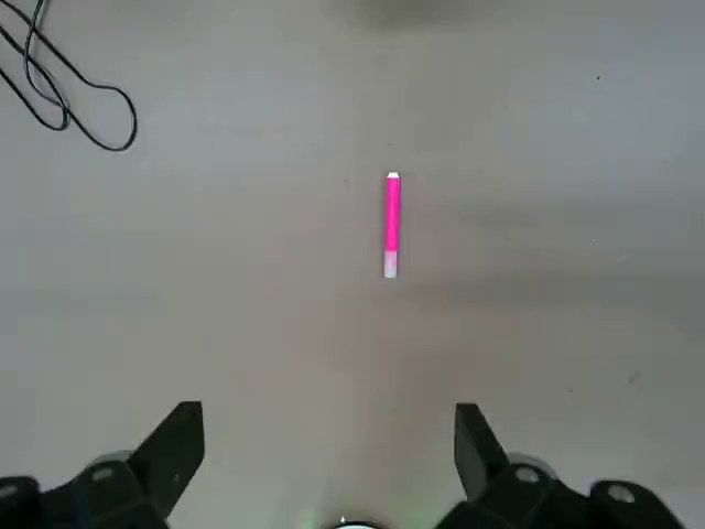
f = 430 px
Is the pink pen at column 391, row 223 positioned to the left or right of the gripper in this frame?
Right

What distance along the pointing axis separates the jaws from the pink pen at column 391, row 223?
About 39.9 centimeters

